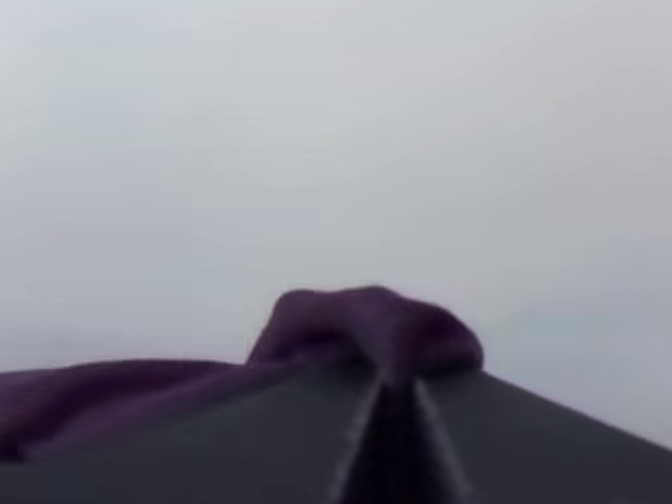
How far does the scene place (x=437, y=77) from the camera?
16.15 inches

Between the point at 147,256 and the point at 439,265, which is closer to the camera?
the point at 439,265

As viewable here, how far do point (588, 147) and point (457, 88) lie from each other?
8.1 cm

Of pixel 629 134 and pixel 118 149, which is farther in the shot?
pixel 118 149

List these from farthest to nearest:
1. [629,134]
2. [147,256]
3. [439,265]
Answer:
[147,256] > [439,265] > [629,134]

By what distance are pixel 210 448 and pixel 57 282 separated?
0.55m

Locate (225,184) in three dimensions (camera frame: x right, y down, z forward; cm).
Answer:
(-7.2, -4.3, 48.3)

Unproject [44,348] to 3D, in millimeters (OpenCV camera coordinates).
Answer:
(-250, 86, 608)

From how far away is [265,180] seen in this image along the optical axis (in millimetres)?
472

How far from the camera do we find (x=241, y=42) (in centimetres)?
43.9

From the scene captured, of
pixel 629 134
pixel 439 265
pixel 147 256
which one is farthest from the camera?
pixel 147 256

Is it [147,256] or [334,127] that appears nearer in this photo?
[334,127]

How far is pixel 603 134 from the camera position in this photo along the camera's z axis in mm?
393

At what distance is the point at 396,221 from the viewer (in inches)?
17.93

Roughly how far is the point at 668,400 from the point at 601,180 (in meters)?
0.16

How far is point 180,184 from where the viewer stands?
19.47 inches

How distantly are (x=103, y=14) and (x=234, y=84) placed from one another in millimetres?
106

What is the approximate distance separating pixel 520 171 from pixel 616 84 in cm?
7.5

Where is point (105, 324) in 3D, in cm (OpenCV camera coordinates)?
(-18.1, 5.9, 57.1)

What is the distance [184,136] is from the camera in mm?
478

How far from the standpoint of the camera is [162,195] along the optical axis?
1.650 feet

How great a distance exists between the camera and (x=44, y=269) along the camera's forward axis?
0.57 m

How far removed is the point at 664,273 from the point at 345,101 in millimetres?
215
